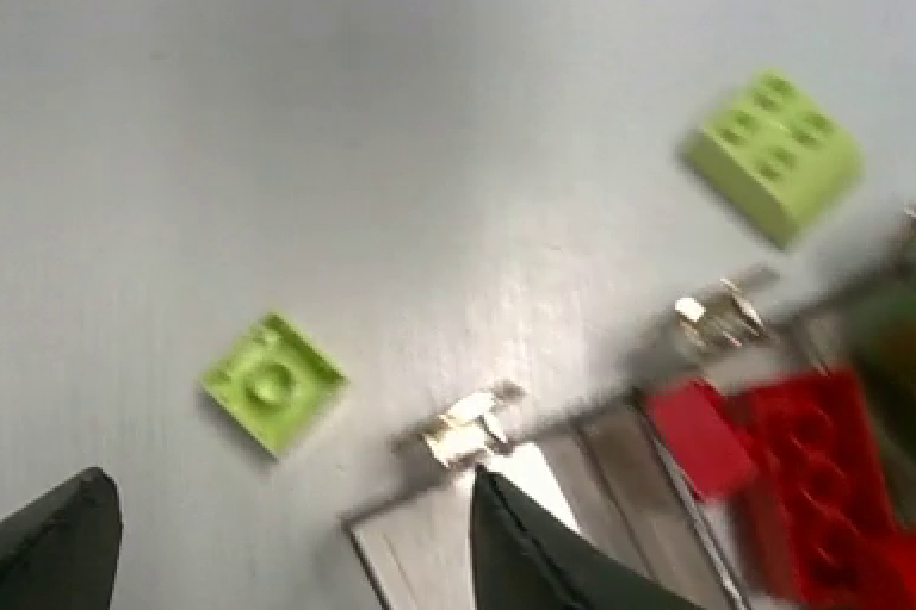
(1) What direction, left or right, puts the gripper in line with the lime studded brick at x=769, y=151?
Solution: Right.
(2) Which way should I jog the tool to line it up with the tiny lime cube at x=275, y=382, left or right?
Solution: Left.
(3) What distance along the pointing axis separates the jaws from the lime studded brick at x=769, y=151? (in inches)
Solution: 6.0in.
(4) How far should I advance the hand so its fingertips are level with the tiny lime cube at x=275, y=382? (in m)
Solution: 0.098m.
